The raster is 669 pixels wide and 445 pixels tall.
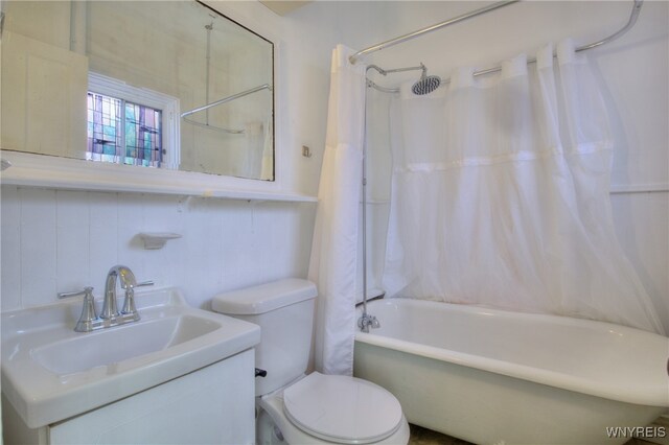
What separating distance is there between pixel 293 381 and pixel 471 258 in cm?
126

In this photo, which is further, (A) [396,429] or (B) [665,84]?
(B) [665,84]

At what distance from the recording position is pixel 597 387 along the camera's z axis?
1.12 metres

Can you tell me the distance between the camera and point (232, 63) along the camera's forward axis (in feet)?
4.97

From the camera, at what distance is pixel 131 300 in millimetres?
1039

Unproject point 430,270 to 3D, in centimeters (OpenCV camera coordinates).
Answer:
(62, 31, 213)

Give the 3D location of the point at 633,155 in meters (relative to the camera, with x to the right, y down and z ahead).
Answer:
(1.58, -0.36, 1.74)

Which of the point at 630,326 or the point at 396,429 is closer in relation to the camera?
the point at 396,429

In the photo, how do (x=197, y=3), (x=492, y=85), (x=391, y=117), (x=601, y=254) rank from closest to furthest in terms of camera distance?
(x=197, y=3), (x=601, y=254), (x=492, y=85), (x=391, y=117)

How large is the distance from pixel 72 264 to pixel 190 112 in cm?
70

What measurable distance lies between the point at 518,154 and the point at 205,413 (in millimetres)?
1897

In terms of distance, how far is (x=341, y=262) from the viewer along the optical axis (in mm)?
1642

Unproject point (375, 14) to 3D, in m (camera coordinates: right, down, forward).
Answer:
(0.31, -1.56, 2.46)

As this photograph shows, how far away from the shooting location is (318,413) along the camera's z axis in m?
1.19

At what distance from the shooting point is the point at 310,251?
1862mm

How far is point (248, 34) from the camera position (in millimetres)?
1570

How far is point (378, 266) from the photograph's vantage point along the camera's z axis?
96.7 inches

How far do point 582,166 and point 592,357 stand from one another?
943 mm

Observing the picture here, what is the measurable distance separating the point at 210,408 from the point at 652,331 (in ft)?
6.51

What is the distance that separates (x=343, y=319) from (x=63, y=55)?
58.4 inches

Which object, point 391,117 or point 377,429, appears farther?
point 391,117

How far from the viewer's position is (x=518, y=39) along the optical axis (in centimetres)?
204

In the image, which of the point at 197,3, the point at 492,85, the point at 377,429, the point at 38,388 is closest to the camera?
the point at 38,388
